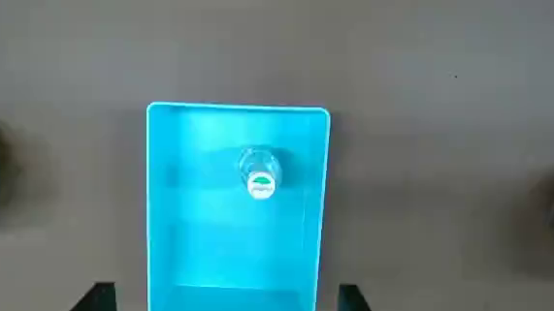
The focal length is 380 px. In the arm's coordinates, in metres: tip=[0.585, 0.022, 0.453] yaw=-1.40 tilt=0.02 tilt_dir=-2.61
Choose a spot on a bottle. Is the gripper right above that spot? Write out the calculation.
Bottle: at (259, 173)
Where the gripper would land: (245, 172)
Gap right in the picture ≈ 0.017 m
Gap up in the picture ≈ 0.005 m
Picture right, in the arm's axes = (cos(yaw), sin(yaw)) = (cos(-1.40), sin(-1.40)) = (0.170, -0.985)
Picture up, in the arm's axes = (-sin(yaw), cos(yaw)) = (0.985, 0.170)
Move = gap right × picture right + gap up × picture up = 0.017 × (0.170, -0.985) + 0.005 × (0.985, 0.170) = (0.008, -0.016) m
Target = tip + move = (0.585, 0.022) + (0.008, -0.016) = (0.593, 0.006) m
Distance to move = √(0.008² + (-0.016)²) = 0.018 m
Lined up (within 0.02 m)? 0.018 < 0.02, so yes
